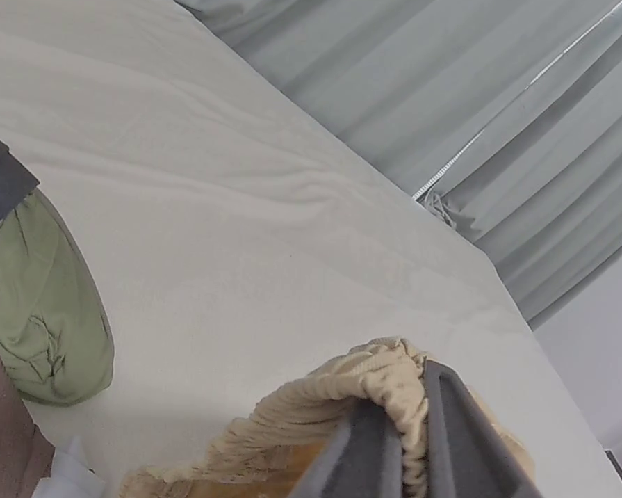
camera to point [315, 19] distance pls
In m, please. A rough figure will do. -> 0.93
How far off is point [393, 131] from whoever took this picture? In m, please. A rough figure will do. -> 1.19
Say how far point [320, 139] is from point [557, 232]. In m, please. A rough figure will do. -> 1.31
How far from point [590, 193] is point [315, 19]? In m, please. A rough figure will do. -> 1.50
